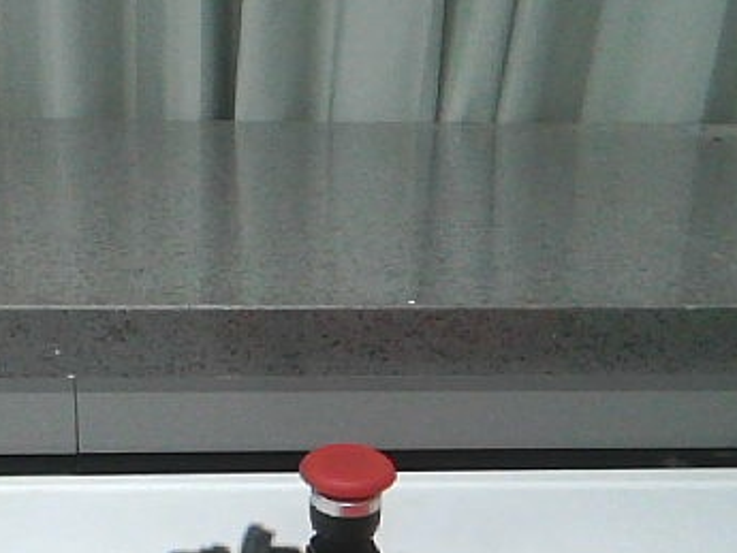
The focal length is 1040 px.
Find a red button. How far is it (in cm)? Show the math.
Position in the image: (342, 470)
Edge pixels: (300, 472), (396, 472)
Size in the image = 396 - 300 = 96 px
True size ≈ 3.8 cm
Distance from the camera = focal length * true size / size in the image = 1040 * 3.8 / 96 = 41.2 cm
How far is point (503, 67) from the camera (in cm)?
109.2
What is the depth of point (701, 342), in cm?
55.9
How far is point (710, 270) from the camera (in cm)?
60.7
